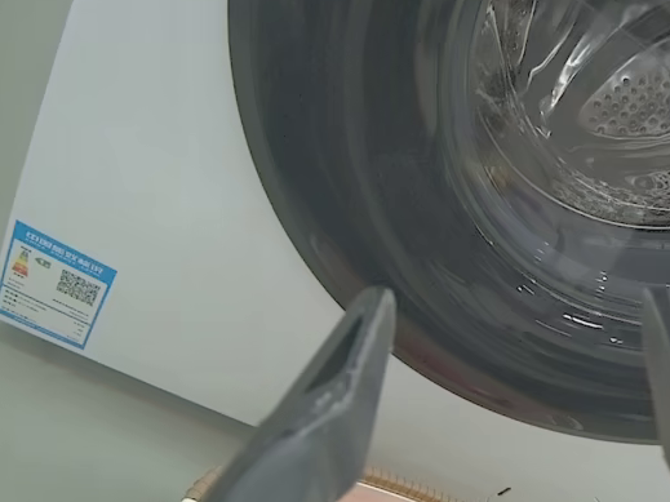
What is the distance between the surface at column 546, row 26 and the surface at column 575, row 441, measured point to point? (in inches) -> Roughly 12.8 in.
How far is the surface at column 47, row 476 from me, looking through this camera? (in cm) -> I'd estimate 50.8 cm.
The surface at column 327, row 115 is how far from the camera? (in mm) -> I'd say 333 mm.
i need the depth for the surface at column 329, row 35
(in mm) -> 310 mm, roughly.
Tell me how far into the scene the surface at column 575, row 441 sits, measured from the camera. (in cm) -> I'd estimate 47.5 cm.
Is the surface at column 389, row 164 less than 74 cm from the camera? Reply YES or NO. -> YES
